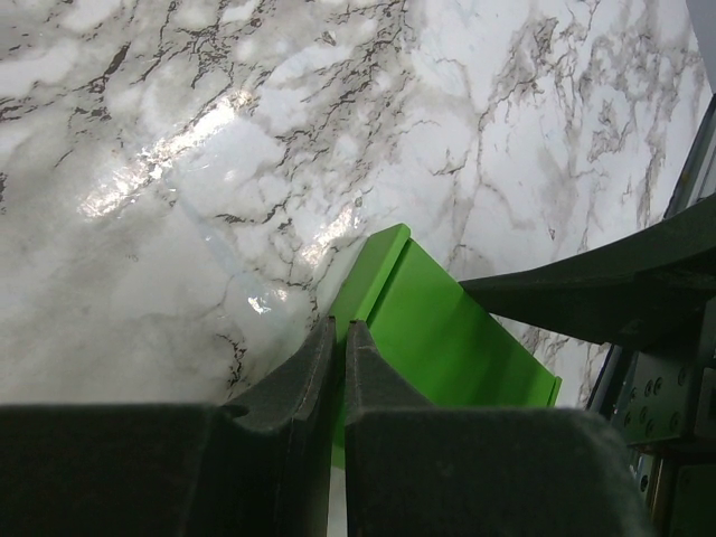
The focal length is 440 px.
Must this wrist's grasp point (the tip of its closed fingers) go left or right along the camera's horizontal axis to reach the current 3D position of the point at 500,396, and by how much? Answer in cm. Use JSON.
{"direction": "right", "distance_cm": 6.9}

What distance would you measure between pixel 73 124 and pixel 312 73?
0.298ft

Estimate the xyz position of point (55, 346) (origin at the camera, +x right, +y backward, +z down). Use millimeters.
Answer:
(-85, -121, 20)

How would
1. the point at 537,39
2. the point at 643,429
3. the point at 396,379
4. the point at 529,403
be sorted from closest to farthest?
the point at 396,379 → the point at 643,429 → the point at 529,403 → the point at 537,39

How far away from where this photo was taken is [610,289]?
142 millimetres

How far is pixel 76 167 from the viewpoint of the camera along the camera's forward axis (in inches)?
4.99

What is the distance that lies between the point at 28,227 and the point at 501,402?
0.187 m

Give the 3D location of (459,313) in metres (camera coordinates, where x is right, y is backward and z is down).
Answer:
(0.041, -0.184, 0.017)

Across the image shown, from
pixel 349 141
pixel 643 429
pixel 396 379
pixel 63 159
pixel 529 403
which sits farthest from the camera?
pixel 529 403

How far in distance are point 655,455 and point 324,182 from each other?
0.516 feet

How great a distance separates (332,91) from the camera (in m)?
0.184

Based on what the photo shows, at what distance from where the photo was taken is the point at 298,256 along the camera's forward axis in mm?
169

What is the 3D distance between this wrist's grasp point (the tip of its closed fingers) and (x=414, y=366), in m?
0.037

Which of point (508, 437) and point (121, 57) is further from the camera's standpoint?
point (121, 57)

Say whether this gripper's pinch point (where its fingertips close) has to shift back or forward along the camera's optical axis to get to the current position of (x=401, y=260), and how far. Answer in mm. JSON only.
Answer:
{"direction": "forward", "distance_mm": 19}

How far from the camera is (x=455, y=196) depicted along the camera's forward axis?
0.227 metres

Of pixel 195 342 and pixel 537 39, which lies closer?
pixel 195 342

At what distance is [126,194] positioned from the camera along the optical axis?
0.134 m

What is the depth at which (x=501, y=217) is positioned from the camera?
250mm

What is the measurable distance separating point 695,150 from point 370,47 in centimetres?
44.7

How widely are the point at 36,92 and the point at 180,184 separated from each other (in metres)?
0.044

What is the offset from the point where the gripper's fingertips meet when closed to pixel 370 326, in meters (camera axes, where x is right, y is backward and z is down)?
(0.010, -0.008, 0.000)

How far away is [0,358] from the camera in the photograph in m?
0.114

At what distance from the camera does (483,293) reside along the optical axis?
0.182 meters

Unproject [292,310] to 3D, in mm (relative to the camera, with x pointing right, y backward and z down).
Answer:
(-26, -166, 14)

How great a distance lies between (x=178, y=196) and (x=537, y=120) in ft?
0.762

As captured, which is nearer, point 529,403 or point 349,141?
point 349,141
